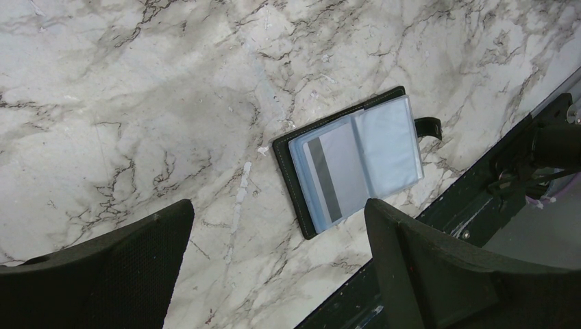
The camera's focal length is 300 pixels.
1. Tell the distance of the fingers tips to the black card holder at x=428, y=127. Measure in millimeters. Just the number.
225
